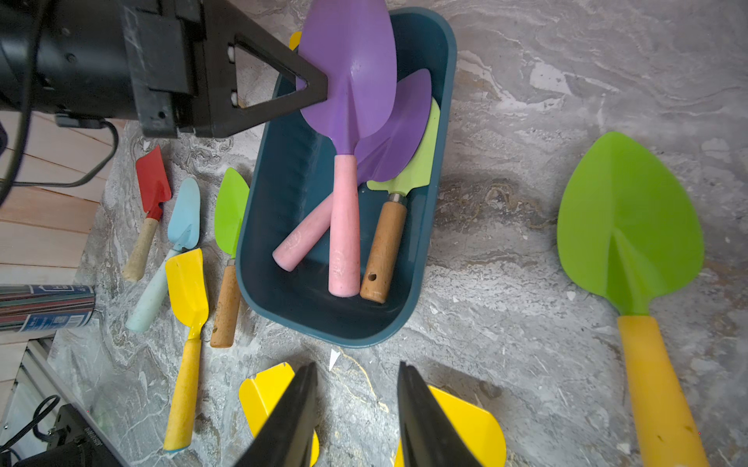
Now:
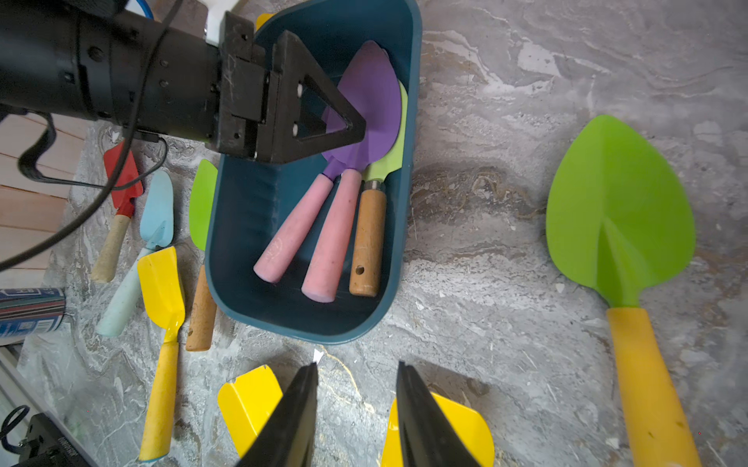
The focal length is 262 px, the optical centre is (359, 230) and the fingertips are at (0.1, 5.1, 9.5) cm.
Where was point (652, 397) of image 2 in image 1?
[661, 402]
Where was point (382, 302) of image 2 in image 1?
[403, 310]
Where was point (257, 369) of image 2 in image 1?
[276, 367]
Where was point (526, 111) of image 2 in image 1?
[538, 127]
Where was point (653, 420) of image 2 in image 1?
[662, 424]
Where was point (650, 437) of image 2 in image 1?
[659, 440]
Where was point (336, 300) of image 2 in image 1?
[353, 302]
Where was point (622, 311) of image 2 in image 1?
[632, 320]
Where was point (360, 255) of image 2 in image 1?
[374, 263]
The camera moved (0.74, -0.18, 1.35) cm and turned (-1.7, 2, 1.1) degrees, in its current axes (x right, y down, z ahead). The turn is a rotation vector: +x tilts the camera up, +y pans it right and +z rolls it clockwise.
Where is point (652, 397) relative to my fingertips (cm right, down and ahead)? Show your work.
Match in image 1: (661, 402)
Lens distortion: small
With the camera's turn undone = (661, 402) rotated by (1.7, -2, -1.1) degrees = (638, 380)
Disparity in y = 380 - 397 = -17 px
Pixels from centre = 380 - 230 = 150 px
Depth = (focal length * move down - pixels from centre * move ahead) / disparity = (262 * (-0.18) - 150 * 1.35) / (-17) = (-47.16 - 202.5) / (-17) = -249.66 / (-17) = 14.7 cm
Right of the camera ≈ 16.5 cm
Down from the camera ≈ 8.8 cm
From the fingertips = (right, down, depth) - fingertips = (16.5, 8.8, 14.7) - (0.1, 5.1, 9.5) = (16.4, 3.7, 5.2) cm
Is that point where the fingertips would close? no
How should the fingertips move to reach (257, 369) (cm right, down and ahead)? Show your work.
Match in image 1: (276, 367)
Lens distortion: small
With the camera's turn undone = (276, 367) rotated by (1.7, -2, -1.1) degrees = (270, 360)
Disparity in x = 270 - 257 = 13 px
Pixels from centre = 270 - 359 = -89 px
Depth = (focal length * move right - pixels from centre * move ahead) / disparity = (262 * 0.74 - (-89) * 1.35) / 13 = (193.88 - (-120.15)) / 13 = 314.03 / 13 = 24.2 cm
Right of the camera ≈ -9.4 cm
Down from the camera ≈ 12.1 cm
From the fingertips = (right, down, depth) - fingertips = (-9.4, 12.1, 24.2) - (0.1, 5.1, 9.5) = (-9.5, 7.0, 14.7) cm
Is that point where the fingertips would close? no
